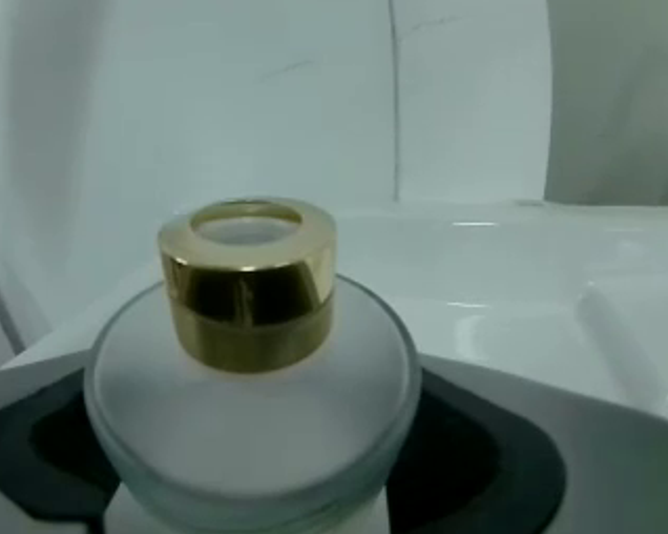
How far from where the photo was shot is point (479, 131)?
180 mm

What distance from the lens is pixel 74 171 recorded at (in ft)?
0.92

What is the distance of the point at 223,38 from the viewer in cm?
18.2

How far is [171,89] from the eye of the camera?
0.21 m

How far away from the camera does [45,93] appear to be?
9.54 inches

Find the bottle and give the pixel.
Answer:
(248, 394)

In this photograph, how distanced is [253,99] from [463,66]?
0.468ft

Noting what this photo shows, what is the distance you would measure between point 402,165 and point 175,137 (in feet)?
0.61

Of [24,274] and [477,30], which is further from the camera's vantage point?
[24,274]

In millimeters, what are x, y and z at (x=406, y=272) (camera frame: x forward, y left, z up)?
(201, -45, -4)

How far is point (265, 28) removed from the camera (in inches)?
6.85

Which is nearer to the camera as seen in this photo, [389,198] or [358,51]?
[358,51]

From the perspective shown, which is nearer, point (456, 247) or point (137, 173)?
point (456, 247)

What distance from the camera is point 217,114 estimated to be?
212 mm

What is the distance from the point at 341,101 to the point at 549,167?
0.14 m

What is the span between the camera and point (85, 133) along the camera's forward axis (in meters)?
0.25

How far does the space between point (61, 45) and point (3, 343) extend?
84.0cm

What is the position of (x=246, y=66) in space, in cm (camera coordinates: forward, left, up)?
(19.0, 5.8, 14.2)
